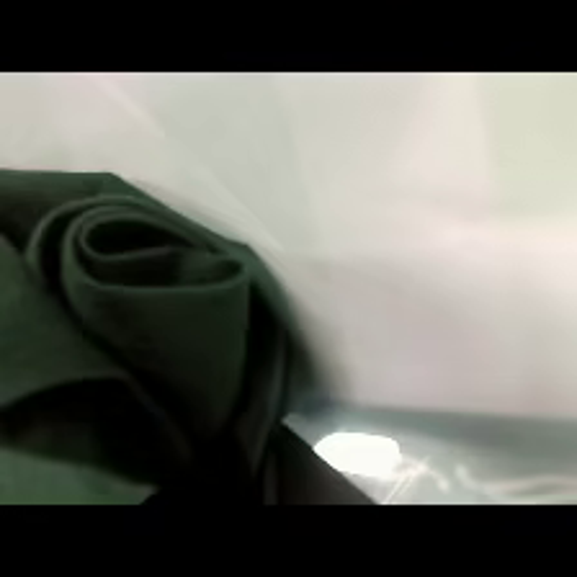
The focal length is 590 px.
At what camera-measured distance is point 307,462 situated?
6.08 inches

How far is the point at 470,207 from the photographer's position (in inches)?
4.48

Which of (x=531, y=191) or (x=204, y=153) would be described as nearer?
(x=531, y=191)

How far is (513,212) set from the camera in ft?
0.359

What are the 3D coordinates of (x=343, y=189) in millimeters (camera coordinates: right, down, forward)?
(20, -29, 129)

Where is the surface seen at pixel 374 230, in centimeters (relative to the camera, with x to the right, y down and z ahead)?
(2.7, -2.0, 12.9)

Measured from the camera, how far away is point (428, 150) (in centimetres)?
11.3

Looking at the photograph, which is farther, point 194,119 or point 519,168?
point 194,119

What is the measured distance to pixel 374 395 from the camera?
14.9cm

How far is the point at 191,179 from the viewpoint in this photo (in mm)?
154

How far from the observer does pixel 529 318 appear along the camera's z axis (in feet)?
0.383

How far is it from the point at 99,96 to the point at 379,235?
0.289ft

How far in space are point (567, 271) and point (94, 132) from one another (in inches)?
5.03

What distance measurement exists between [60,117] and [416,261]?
114mm

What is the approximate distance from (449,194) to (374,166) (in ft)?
0.054

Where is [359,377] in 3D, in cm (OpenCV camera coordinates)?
(2.8, 1.4, 15.0)

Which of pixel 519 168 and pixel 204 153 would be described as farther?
pixel 204 153

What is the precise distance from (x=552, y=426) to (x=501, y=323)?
0.025m

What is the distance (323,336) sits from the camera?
151mm

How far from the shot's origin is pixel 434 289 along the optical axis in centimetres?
12.7

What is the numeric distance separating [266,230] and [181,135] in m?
0.033
